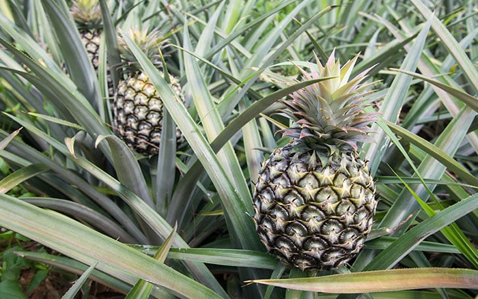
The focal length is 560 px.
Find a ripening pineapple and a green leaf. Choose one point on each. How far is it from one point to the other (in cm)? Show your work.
Ripening pineapple: at (319, 175), depth ~ 57.0 cm
Green leaf: at (201, 151), depth ~ 62.4 cm
Gap in the image plane ~ 12.5 cm
Depth gap = 62.4 - 57.0 = 5.4 cm
Straight-line distance = sqrt(gap in the image plane**2 + depth gap**2) = sqrt(12.5**2 + 5.4**2) = 13.6 cm
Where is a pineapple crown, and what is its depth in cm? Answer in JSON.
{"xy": [330, 108], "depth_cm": 56.7}
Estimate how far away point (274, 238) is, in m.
0.593
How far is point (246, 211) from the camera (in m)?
0.640
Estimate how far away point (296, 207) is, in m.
0.572
